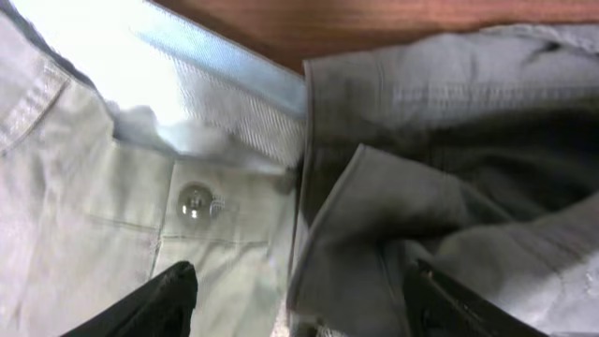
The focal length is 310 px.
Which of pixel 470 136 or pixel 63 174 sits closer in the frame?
pixel 63 174

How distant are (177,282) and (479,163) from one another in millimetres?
159

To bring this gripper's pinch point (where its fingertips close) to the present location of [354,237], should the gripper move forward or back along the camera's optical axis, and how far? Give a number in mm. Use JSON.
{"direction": "forward", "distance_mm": 32}

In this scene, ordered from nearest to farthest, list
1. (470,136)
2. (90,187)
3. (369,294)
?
1. (369,294)
2. (90,187)
3. (470,136)

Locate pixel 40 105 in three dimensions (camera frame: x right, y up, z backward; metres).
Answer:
(-0.126, 0.031, -0.145)

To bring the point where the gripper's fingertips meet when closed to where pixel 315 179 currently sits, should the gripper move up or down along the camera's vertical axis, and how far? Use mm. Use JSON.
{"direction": "up", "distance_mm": 29}

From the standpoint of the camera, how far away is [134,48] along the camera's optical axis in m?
0.144

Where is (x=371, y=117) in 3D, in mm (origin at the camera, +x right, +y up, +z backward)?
(34, 26, -151)

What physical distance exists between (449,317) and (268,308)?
0.101 meters

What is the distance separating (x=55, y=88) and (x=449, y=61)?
0.658ft

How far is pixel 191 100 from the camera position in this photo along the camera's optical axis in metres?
0.145

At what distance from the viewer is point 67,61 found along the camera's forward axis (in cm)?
14.8

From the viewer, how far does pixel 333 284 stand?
0.121m

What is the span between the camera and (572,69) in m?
0.166

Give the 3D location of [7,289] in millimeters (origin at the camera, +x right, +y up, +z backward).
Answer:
(-138, -57, -142)

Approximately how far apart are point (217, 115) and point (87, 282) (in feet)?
0.336

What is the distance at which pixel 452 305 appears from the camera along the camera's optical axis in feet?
0.225

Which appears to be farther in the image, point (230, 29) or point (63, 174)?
point (230, 29)

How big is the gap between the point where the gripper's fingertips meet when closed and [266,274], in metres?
0.061

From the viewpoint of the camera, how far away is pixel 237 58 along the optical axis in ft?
0.482

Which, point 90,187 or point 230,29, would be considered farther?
point 230,29

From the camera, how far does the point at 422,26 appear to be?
0.185 m

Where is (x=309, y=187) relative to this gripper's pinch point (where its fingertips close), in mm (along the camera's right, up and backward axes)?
(5, 24, -57)

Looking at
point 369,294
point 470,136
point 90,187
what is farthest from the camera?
point 470,136

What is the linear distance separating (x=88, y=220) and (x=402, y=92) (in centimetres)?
16.5

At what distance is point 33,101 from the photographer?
0.472 ft

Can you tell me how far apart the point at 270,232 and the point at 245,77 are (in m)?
0.077
